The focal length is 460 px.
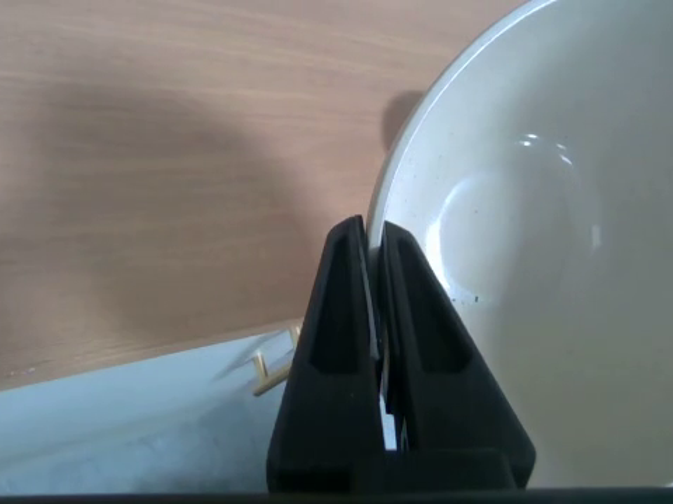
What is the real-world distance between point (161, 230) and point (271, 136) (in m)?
0.095

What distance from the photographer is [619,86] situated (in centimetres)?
15.3

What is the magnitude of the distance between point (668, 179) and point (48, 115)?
0.255m

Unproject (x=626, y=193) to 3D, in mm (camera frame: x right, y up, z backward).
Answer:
(108, 22, -170)

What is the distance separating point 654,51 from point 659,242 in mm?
68

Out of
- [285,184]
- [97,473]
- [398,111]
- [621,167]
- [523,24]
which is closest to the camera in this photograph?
[523,24]

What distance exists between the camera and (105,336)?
170 mm

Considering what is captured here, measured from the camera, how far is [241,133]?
256 millimetres

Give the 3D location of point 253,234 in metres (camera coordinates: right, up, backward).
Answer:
(-0.041, 0.009, -0.225)

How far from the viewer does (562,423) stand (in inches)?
6.08

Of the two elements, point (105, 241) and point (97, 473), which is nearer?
point (105, 241)

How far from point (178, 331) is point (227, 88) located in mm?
155

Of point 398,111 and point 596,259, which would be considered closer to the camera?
point 596,259

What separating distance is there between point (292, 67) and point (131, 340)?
21.6 cm

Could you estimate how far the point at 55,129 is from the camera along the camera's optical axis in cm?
20.3

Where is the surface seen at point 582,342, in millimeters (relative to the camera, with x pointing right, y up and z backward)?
(92, -34, -169)

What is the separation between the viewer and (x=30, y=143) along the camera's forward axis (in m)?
0.194

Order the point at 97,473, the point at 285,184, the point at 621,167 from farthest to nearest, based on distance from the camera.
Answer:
1. the point at 97,473
2. the point at 285,184
3. the point at 621,167

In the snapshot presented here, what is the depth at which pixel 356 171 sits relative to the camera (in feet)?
0.944

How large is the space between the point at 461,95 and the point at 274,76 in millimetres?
186

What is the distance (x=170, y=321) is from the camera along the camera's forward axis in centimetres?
18.4

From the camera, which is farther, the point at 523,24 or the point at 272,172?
the point at 272,172

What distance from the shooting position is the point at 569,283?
176 mm
